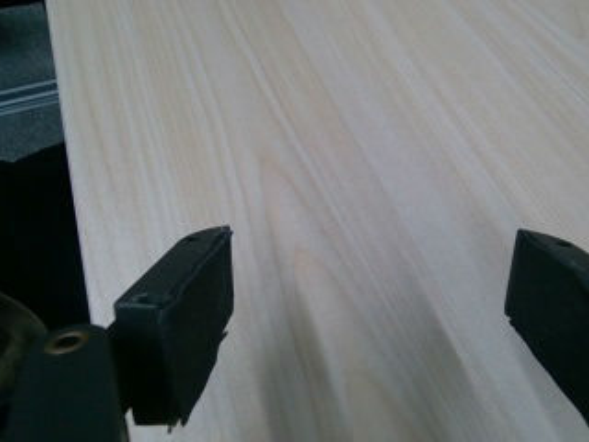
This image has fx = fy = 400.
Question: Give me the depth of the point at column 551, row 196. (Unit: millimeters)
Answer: 143 millimeters.

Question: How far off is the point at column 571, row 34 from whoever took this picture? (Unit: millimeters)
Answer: 184 millimeters.

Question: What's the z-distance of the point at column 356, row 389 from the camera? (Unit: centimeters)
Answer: 11.7 centimeters.

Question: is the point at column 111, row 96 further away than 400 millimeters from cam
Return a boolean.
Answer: False

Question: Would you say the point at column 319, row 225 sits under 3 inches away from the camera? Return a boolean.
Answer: False

